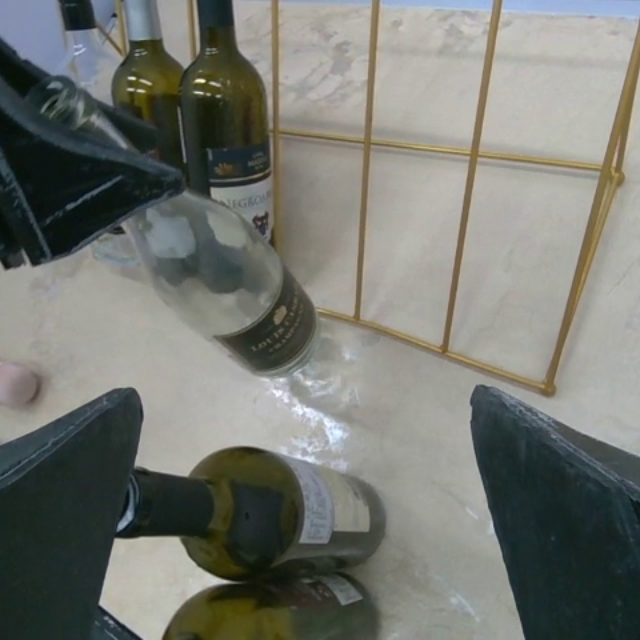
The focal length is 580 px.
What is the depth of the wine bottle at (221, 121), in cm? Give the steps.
True span ~ 7.0 cm
Edges: (182, 124), (267, 118)
Span in the image = sqrt((267 - 182)**2 + (124 - 118)**2) = 85 px
Distance = focal length * true span / span in the image = 580 * 7.0 / 85 = 47.8 cm
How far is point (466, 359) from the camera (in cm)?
48.9
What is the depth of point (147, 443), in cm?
58.7
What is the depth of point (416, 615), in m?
0.442
